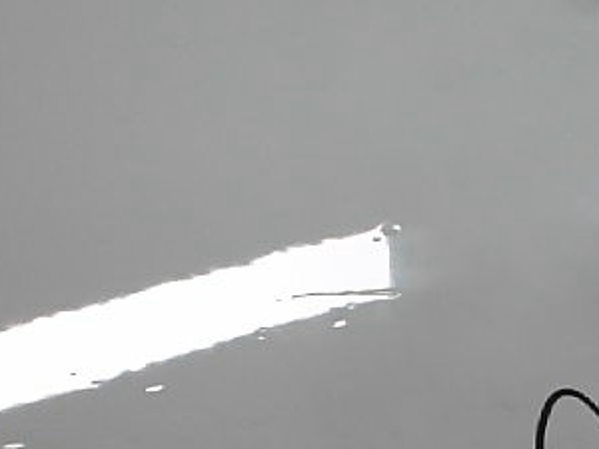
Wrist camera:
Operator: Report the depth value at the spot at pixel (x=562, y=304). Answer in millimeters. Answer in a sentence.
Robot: It's roughly 411 mm from the lens.
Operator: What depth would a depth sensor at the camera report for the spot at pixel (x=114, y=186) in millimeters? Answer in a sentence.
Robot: It's about 388 mm away.
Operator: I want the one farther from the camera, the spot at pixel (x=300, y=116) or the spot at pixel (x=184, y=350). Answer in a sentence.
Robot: The farther one is the spot at pixel (x=300, y=116).
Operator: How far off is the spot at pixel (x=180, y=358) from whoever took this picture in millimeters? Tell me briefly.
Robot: Somewhere near 353 mm.
